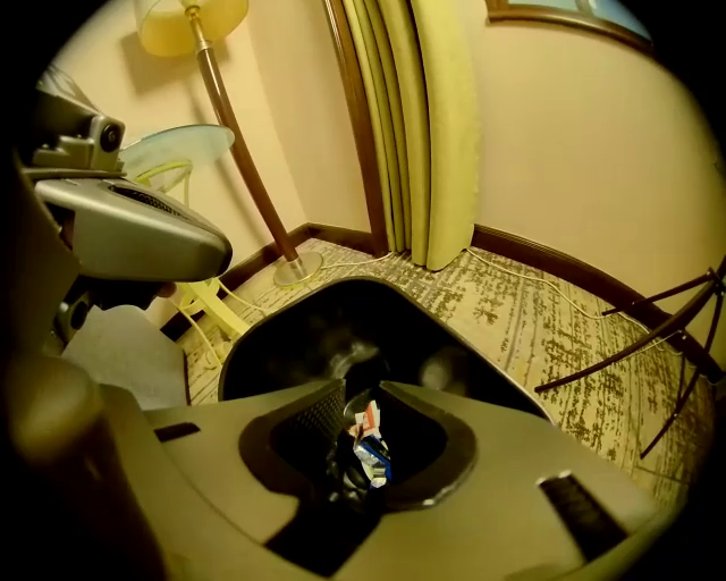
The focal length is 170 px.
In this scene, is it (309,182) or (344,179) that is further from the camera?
(309,182)

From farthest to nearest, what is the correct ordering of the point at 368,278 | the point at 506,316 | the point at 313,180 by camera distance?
the point at 313,180, the point at 506,316, the point at 368,278

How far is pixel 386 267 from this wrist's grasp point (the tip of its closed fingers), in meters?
0.632

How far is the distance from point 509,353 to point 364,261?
2.097 feet

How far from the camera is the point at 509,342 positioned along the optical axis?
1.260 feet

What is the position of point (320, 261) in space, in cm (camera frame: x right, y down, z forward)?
(-21.4, -15.7, 80.5)

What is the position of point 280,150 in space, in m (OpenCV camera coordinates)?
(-0.463, -0.793, 0.722)

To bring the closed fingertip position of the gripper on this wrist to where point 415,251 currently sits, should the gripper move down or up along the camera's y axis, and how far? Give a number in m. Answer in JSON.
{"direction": "up", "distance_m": 0.217}

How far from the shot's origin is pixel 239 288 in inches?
33.07

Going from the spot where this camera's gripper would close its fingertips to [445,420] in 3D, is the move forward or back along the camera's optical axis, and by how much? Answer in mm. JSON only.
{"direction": "back", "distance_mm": 51}

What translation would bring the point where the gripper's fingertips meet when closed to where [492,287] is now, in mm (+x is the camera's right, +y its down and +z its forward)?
(460, -76, 417)

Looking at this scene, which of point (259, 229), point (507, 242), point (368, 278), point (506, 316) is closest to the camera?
point (368, 278)

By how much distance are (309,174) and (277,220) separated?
12.39 inches

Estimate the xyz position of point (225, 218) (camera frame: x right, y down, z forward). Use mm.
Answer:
(-708, -384, 685)

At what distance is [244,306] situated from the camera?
708 mm

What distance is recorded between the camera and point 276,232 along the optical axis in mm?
669

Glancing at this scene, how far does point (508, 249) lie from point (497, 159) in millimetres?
361

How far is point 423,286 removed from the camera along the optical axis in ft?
1.942

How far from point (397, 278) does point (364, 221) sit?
298 mm

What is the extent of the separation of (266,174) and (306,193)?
0.824 feet

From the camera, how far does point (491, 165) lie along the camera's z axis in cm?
45.0

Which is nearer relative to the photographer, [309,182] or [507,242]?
[507,242]

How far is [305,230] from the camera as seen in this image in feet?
3.414

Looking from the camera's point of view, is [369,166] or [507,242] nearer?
[369,166]

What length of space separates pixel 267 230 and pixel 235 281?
342 millimetres

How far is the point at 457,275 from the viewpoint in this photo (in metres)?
0.598

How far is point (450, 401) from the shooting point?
2.69 inches
